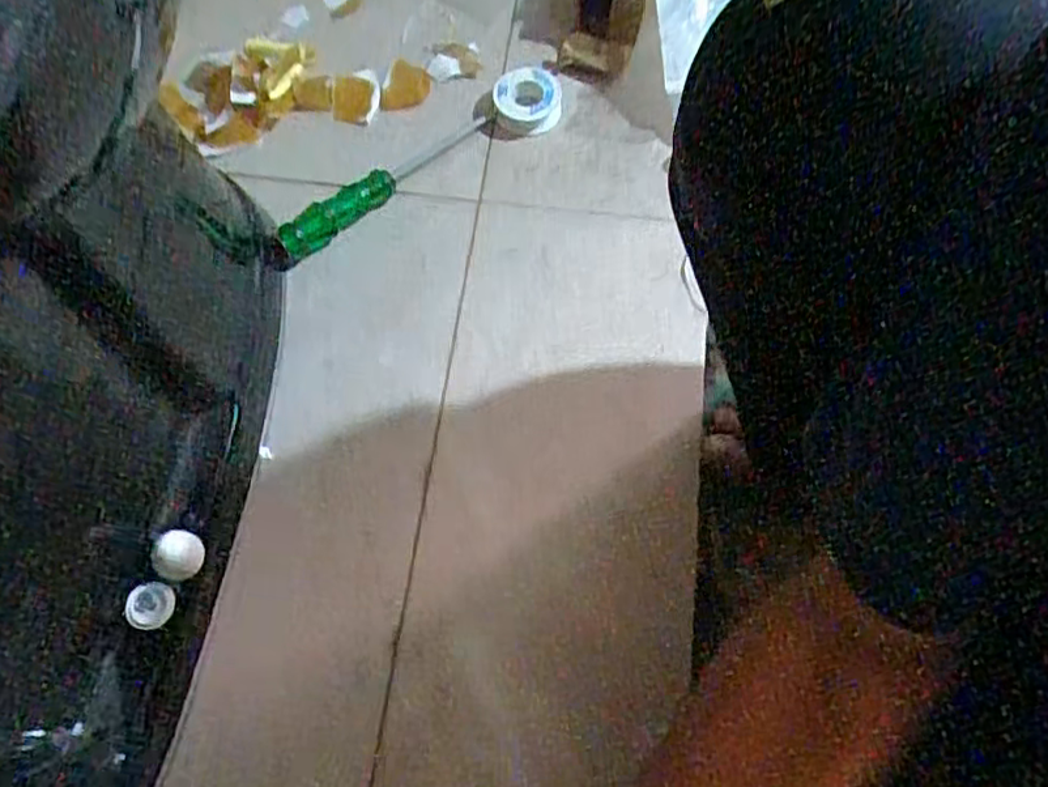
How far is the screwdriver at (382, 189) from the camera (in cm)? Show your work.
Edges: (283, 260), (487, 116)
Real size across the line of sight ≈ 18.0 cm
Size in pixels = √((487 − 283)² + (260 − 116)²) = 250 px
Focal length ≈ 790 px
Distance = focal length × real size ÷ size in pixels = 790 × 18.0 ÷ 250 = 56.9 cm
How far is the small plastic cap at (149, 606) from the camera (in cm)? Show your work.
Edges: (124, 606), (176, 606)
Real size across the line of sight ≈ 2.8 cm
Size in pixels = 176 − 124 = 52 px
Distance = focal length × real size ÷ size in pixels = 790 × 2.8 ÷ 52 = 42.5 cm
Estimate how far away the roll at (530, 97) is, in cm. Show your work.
Edges: (490, 100), (562, 100)
Real size across the line of sight ≈ 5.5 cm
Size in pixels = 562 − 490 = 72 px
Distance = focal length × real size ÷ size in pixels = 790 × 5.5 ÷ 72 = 60.3 cm
